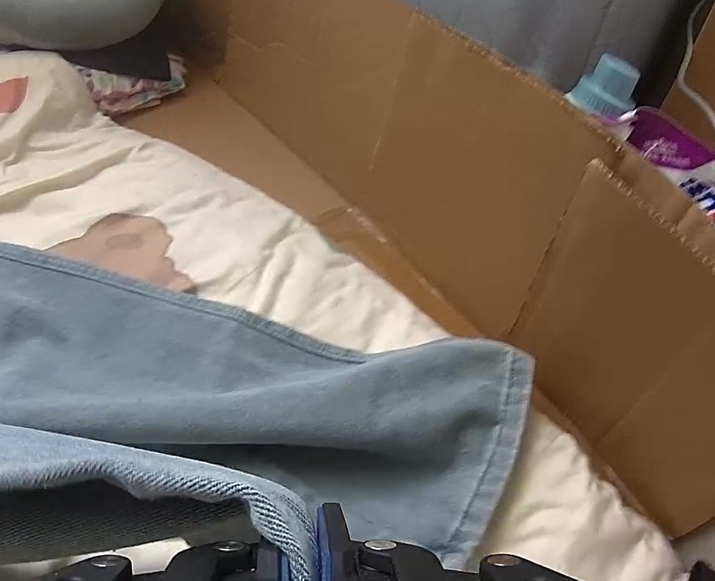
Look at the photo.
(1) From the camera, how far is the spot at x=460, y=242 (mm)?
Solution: 497mm
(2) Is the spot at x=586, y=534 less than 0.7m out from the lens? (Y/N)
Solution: Y
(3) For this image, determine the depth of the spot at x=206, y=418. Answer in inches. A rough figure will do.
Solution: 13in
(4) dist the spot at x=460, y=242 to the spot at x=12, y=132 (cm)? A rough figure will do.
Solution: 47cm
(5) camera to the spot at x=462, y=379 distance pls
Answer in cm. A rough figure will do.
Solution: 40cm
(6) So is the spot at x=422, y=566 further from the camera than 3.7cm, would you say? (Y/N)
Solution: Y
